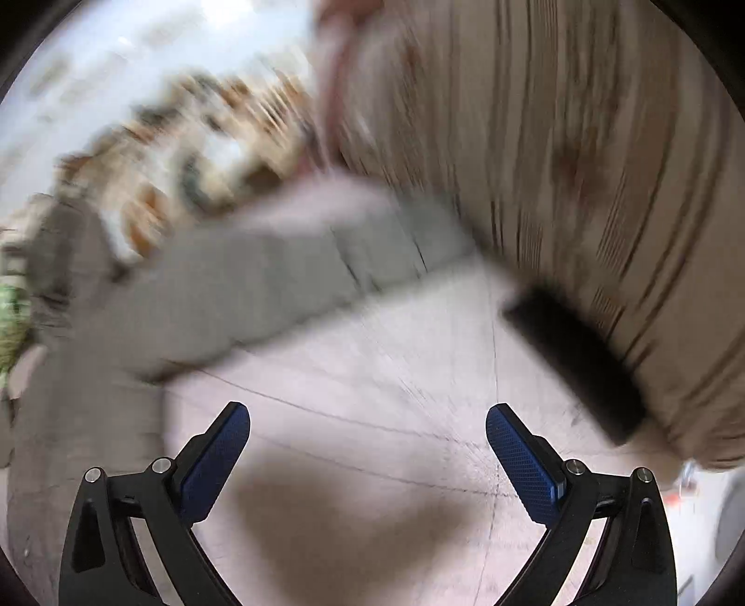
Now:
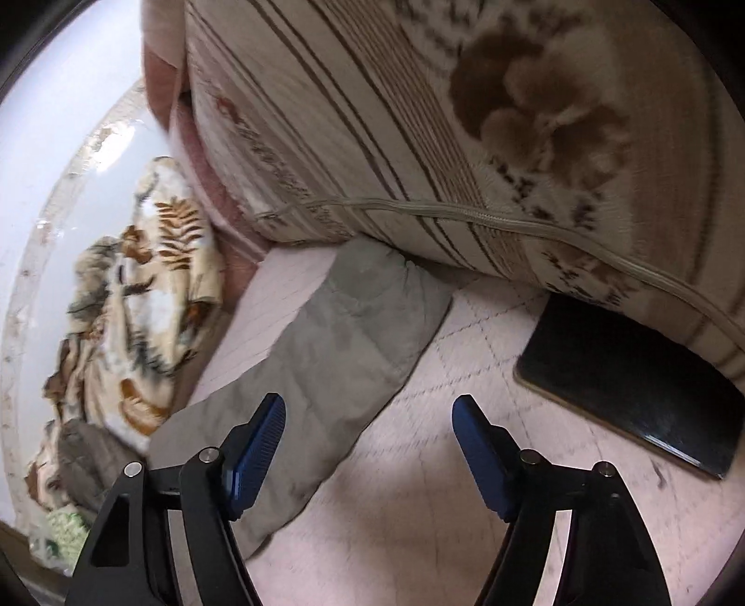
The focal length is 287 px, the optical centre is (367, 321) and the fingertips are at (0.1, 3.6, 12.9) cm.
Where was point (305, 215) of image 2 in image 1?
[397, 154]
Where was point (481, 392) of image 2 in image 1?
[472, 310]
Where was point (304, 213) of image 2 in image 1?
[398, 152]
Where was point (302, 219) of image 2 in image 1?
[391, 157]
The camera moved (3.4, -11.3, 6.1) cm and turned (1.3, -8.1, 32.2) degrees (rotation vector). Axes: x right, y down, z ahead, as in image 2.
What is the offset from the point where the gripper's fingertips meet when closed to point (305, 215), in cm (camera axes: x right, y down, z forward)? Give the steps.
Same point in image 1: (397, 154)
Lens distortion: too large to triangulate
Depth by eye ≈ 30.7 cm
Right of the camera ≈ -7.1 cm
Down from the camera ≈ -12.1 cm
Offset = (right, down, depth) − fingertips = (-7.1, -12.1, 30.7) − (0.1, 3.6, 12.9) = (-7.2, -15.7, 17.8) cm
Between the fingers? no
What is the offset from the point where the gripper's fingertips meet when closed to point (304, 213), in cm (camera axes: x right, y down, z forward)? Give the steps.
Same point in image 1: (398, 152)
Lens distortion: too large to triangulate
Depth by eye ≈ 30.4 cm
Right of the camera ≈ -7.2 cm
Down from the camera ≈ -12.2 cm
Offset = (right, down, depth) − fingertips = (-7.2, -12.2, 30.4) − (0.1, 3.6, 12.9) = (-7.3, -15.8, 17.5) cm
Between the fingers? no
